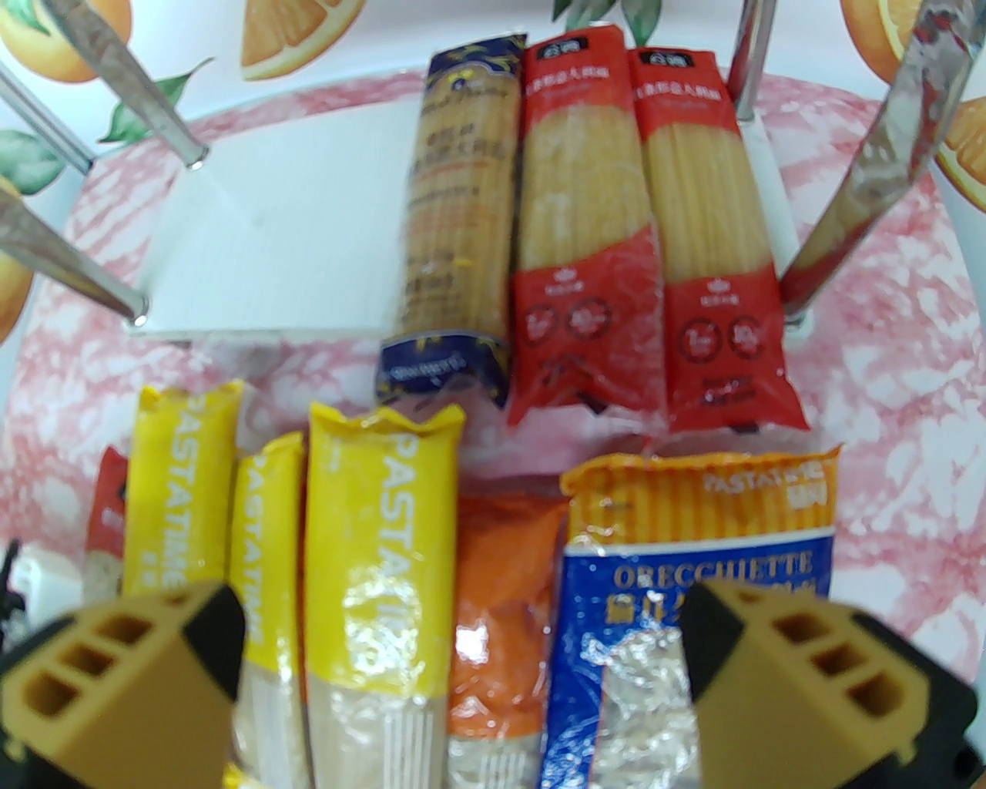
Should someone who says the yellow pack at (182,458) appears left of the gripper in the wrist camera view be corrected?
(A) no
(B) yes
A
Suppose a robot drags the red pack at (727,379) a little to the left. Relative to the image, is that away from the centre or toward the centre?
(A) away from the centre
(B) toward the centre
B
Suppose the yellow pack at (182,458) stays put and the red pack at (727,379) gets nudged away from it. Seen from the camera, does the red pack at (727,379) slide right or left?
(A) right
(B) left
A
